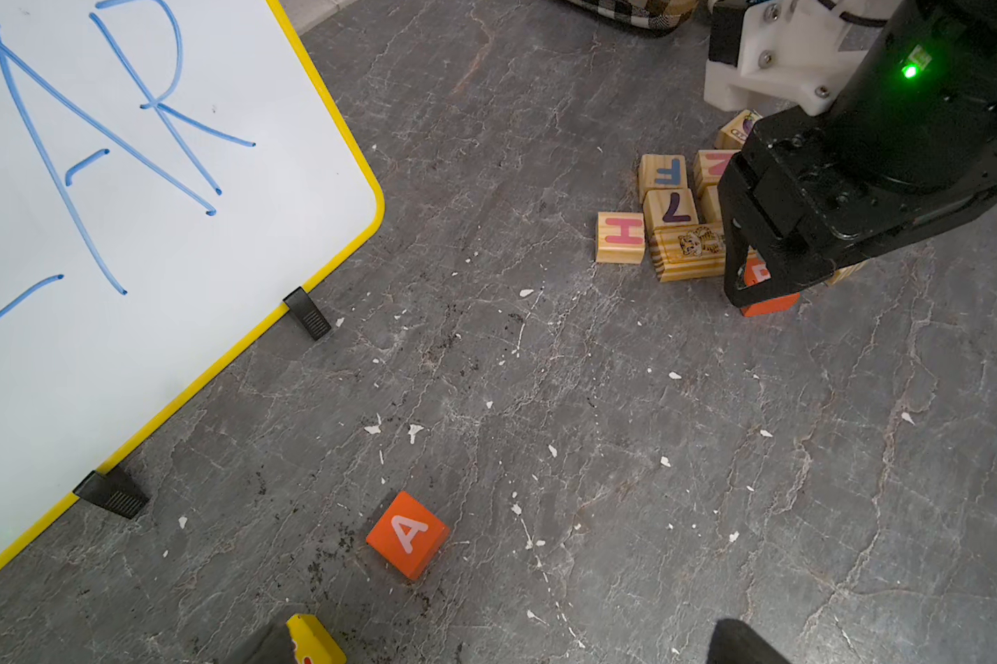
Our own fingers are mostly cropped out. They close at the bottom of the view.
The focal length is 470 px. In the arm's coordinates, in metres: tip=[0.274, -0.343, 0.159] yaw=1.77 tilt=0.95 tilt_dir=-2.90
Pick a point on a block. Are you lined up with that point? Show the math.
Block: at (409, 533)
Going straight down, the gripper lands at: (519, 653)
Error right in the image: about -0.053 m
Error up in the image: about 0.050 m
Image right, in the arm's axes = (cos(yaw), sin(yaw)) = (cos(1.77), sin(1.77)) = (-0.198, 0.980)
Image up, in the arm's axes = (-sin(yaw), cos(yaw)) = (-0.980, -0.198)
Move = error right * image right + error up * image up = -0.053 * (-0.198, 0.980) + 0.050 * (-0.980, -0.198) = (-0.039, -0.062) m
New position = tip + move = (0.274, -0.343) + (-0.039, -0.062) = (0.235, -0.405) m
Distance to move = sqrt((-0.039)^2 + (-0.062)^2) = 0.073 m
Lined up (within 0.02 m)? 0.073 >= 0.02, so no
